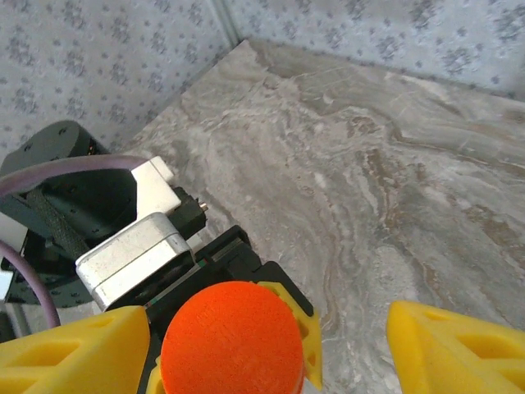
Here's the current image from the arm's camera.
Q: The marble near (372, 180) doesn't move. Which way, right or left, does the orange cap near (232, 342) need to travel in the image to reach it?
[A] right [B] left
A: A
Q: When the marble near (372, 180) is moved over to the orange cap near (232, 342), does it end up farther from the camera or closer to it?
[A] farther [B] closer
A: B
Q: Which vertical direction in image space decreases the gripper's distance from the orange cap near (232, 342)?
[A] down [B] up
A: A
